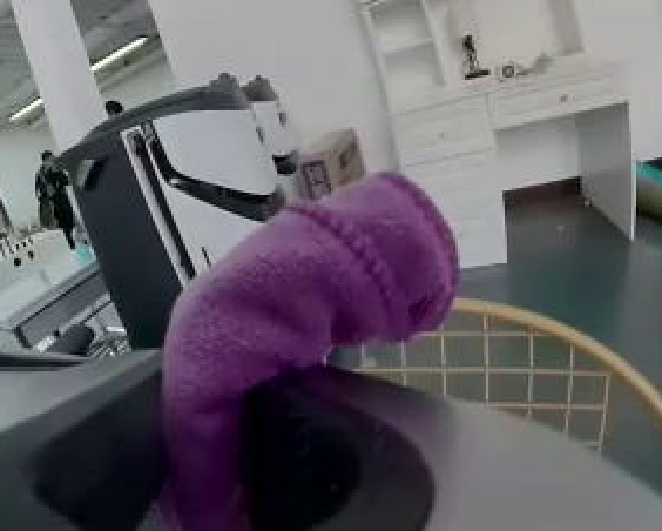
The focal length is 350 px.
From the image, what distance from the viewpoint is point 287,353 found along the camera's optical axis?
0.287 ft

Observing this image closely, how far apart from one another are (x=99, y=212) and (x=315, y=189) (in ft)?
2.889

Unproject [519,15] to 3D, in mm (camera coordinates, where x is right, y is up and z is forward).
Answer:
(1038, 1146, 1513)

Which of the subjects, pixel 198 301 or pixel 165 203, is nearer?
pixel 198 301

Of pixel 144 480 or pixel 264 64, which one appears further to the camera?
pixel 264 64

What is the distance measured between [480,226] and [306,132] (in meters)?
1.077

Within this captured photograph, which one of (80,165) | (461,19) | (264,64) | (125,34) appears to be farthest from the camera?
(125,34)

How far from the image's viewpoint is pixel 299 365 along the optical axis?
0.091m

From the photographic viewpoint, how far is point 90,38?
3055 mm

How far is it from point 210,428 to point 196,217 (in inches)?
38.38

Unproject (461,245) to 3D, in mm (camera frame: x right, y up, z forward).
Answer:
(575, 75, 1632)

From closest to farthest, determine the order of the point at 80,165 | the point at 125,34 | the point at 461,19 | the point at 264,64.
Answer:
the point at 80,165 < the point at 461,19 < the point at 264,64 < the point at 125,34

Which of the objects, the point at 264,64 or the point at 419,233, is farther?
the point at 264,64

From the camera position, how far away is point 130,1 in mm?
2790

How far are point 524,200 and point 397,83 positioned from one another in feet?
3.266

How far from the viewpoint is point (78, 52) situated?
4.053 feet

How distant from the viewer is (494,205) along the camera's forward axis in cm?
151.6

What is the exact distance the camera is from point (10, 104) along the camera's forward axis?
11.487 ft

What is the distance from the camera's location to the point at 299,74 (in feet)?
6.013

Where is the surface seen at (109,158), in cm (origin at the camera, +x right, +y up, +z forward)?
(-64.9, 30.3, 87.2)

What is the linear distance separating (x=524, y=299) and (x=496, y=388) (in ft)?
1.417

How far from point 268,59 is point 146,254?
1.446m

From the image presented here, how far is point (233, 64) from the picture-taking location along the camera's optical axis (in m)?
1.875
